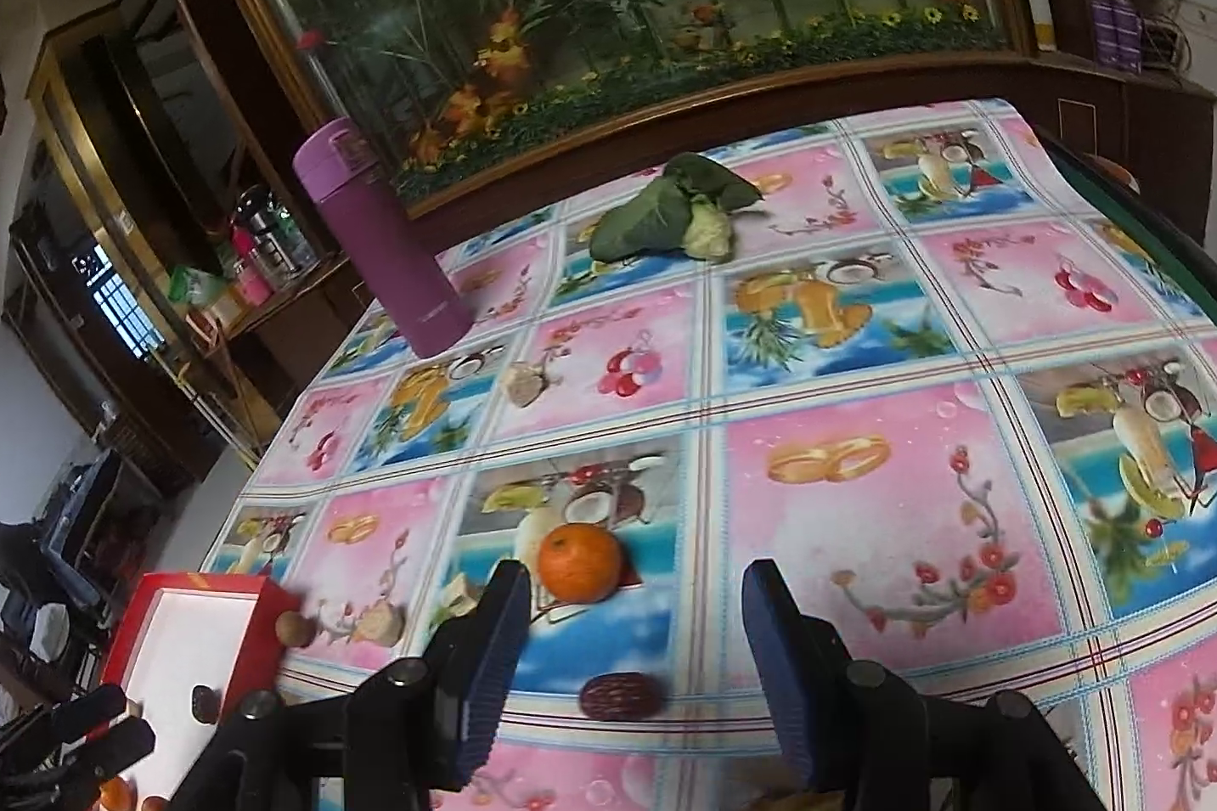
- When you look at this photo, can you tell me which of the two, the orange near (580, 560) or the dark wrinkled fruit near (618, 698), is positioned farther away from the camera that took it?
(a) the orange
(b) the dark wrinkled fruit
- (a)
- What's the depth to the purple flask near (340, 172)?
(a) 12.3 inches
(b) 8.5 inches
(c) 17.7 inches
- (a)
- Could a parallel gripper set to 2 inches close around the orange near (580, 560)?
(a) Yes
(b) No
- (a)
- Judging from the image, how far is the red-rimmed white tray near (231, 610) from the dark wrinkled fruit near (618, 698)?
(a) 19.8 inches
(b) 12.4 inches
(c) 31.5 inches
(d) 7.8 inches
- (b)
